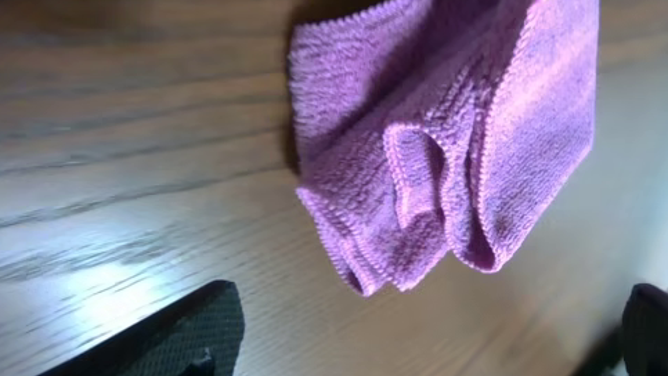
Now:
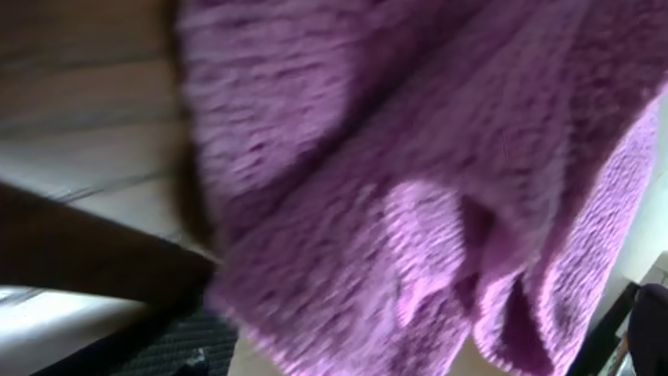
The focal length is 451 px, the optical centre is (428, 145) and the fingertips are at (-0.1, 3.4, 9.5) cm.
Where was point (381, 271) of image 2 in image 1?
[382, 176]
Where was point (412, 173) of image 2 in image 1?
[393, 122]
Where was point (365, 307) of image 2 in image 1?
[374, 192]
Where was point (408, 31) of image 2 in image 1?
[394, 56]
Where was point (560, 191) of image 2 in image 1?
[470, 133]
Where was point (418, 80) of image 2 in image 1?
[406, 81]
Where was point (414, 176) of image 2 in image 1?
[393, 123]
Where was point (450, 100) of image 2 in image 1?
[415, 88]
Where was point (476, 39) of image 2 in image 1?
[439, 58]
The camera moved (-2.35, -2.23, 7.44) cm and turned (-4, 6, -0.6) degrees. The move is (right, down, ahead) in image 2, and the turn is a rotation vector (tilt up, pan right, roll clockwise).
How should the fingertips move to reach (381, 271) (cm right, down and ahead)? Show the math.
Match in image 1: (382, 176)
Lens distortion: small
Without the rotation = (382, 176) rotated by (4, -6, 0.6) degrees = (334, 144)
Shift in y = 144 - 271 = -127 px
Pixels from centre = 144 - 145 = -1 px
Depth = (focal length · move down - pixels from centre · move ahead) / shift = (451 · (-2.23) - (-1) · 7.44) / (-127) = (-1005.73 - (-7.44)) / (-127) = -998.29 / (-127) = 7.9 cm
Right of the camera = (x - centre x) · depth / focal length = (381 - 428) · 7.9 / 451 = -0.8 cm
Down from the camera = (y - centre y) · depth / focal length = (271 - 145) · 7.9 / 451 = 2.2 cm
From the fingertips = (right, down, depth) - fingertips = (-0.8, 2.2, 7.9) - (-0.1, 3.4, 9.5) = (-0.7, -1.2, -1.6) cm
Between the fingers? maybe
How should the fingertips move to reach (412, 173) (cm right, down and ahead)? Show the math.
Match in image 1: (393, 122)
Lens distortion: small
Without the rotation = (393, 122) rotated by (4, -6, 0.6) degrees = (345, 89)
Shift in y = 89 - 173 = -84 px
Pixels from centre = 89 - 145 = -56 px
Depth = (focal length · move down - pixels from centre · move ahead) / shift = (451 · (-2.23) - (-56) · 7.44) / (-84) = (-1005.73 - (-416.64)) / (-84) = -589.09 / (-84) = 7.0 cm
Right of the camera = (x - centre x) · depth / focal length = (412 - 428) · 7.0 / 451 = -0.2 cm
Down from the camera = (y - centre y) · depth / focal length = (173 - 145) · 7.0 / 451 = 0.4 cm
From the fingertips = (right, down, depth) - fingertips = (-0.2, 0.4, 7.0) - (-0.1, 3.4, 9.5) = (-0.1, -3.0, -2.5) cm
Between the fingers? no
